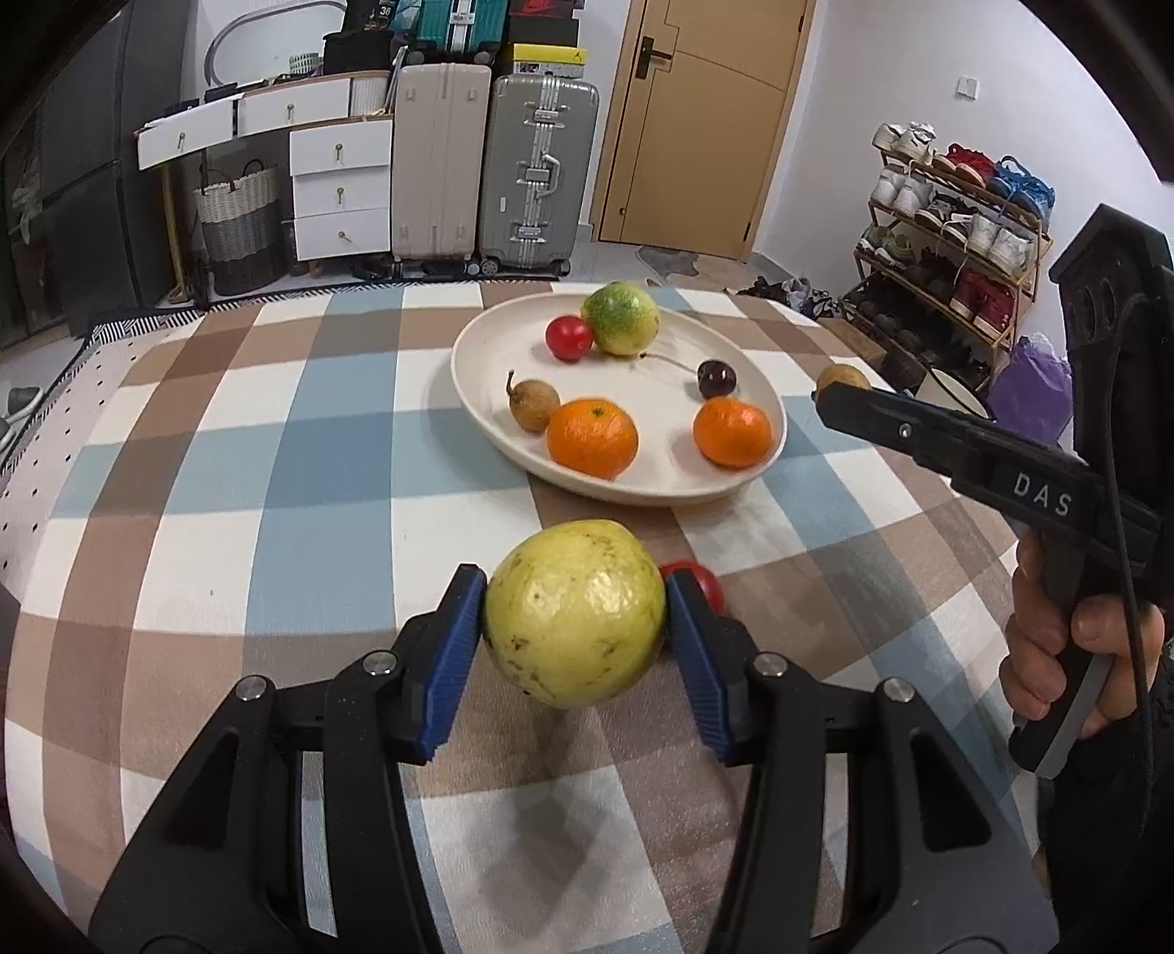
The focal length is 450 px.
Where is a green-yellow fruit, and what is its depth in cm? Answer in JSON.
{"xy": [622, 320], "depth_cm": 31.9}
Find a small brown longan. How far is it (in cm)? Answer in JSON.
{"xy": [533, 406], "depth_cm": 25.3}
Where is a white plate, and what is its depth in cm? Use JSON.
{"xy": [478, 346], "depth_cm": 30.2}
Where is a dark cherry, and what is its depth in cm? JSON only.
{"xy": [716, 379], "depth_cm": 31.5}
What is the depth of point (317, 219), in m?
1.33
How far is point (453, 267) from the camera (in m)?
1.66
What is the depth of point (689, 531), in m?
0.24
